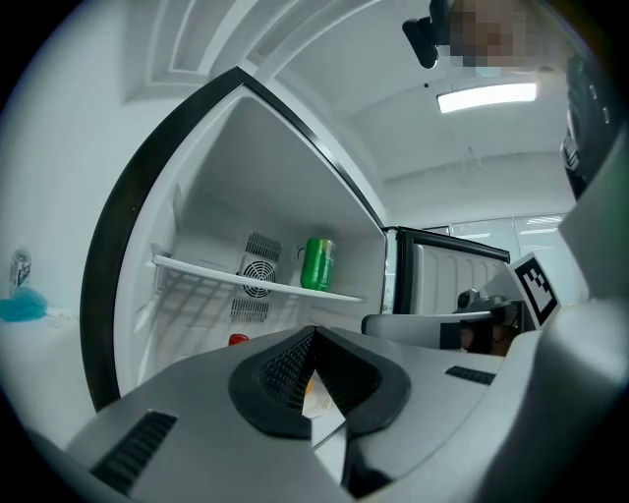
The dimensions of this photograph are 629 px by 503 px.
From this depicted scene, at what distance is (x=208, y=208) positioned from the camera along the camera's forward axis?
238mm

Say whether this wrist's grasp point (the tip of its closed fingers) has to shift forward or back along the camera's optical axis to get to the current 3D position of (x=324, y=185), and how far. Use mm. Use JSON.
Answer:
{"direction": "forward", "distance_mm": 94}

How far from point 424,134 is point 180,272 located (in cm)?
283.0

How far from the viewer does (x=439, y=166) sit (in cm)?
191.1

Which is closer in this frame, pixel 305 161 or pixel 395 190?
pixel 305 161

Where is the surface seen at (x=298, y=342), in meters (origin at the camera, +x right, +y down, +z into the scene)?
(-0.010, 0.055, 0.083)

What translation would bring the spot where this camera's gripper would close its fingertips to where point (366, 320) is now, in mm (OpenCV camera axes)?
(36, 5, 6)

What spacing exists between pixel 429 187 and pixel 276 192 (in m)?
2.951

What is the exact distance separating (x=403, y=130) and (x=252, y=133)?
2530mm

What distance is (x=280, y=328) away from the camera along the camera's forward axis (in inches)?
13.91

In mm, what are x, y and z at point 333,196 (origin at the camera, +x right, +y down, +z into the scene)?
(30, -89, 227)

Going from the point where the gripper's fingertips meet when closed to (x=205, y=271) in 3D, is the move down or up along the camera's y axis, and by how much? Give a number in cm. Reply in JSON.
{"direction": "up", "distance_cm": 3.8}

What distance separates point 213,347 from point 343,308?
0.299m

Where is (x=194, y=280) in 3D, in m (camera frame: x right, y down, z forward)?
(-0.214, 0.050, 0.219)

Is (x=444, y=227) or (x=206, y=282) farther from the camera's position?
(x=444, y=227)

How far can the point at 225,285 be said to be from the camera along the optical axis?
0.864 feet

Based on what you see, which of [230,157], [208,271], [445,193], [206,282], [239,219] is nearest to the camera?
[208,271]

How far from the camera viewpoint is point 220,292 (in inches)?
10.01

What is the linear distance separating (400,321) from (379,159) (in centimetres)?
282.3

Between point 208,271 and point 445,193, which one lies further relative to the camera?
point 445,193

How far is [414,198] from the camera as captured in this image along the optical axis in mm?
2248

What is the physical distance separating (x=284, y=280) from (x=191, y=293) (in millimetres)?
207

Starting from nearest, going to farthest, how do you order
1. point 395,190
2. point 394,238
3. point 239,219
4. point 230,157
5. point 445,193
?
point 230,157, point 239,219, point 394,238, point 445,193, point 395,190

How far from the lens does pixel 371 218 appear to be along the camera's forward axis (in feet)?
0.914

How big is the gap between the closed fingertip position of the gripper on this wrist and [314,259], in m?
0.192

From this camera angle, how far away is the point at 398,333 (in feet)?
0.321

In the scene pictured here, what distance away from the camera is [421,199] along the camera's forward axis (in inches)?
85.30
